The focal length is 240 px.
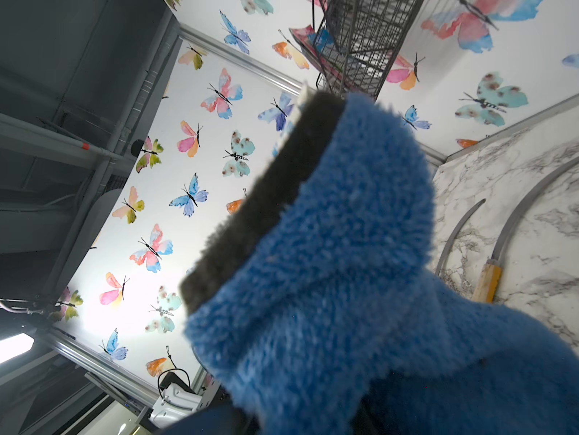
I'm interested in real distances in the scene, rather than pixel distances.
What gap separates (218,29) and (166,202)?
21.36 inches

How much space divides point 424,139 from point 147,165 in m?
0.918

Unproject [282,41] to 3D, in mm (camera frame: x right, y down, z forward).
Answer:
(-16, -426, 630)

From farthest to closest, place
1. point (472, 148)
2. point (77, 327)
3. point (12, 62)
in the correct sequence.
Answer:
point (12, 62), point (77, 327), point (472, 148)

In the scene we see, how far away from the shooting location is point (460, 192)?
528 millimetres

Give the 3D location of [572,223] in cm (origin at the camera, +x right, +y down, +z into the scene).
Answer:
(32.5, 0.7, 26.2)

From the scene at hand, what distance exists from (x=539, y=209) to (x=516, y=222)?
3.3cm

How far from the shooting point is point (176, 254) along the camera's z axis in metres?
0.861

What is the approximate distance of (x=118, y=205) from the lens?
34.99 inches

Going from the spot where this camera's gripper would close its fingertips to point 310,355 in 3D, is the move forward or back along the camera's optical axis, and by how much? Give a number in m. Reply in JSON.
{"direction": "back", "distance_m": 0.045}

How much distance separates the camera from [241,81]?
82.5cm

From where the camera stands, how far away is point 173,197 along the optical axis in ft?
2.858

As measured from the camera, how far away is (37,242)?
87.73 inches

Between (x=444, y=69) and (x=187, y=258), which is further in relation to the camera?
(x=187, y=258)

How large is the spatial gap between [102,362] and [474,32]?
1235 millimetres

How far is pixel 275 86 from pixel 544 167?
28.17 inches

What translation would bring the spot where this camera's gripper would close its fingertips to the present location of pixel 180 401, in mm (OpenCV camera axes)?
(-225, 291, 400)

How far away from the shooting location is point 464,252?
0.425 meters

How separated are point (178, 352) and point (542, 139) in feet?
3.421

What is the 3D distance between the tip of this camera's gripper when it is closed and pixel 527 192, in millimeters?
435

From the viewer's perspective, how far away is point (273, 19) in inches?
22.58

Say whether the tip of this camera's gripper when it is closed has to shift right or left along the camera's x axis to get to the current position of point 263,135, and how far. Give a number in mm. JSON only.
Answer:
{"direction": "left", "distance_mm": 93}

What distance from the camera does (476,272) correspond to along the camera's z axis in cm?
37.4

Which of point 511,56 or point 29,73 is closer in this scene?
point 511,56

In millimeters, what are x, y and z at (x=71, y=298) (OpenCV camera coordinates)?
(-742, 256, 864)

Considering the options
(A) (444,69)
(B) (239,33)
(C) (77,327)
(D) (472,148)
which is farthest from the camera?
(C) (77,327)
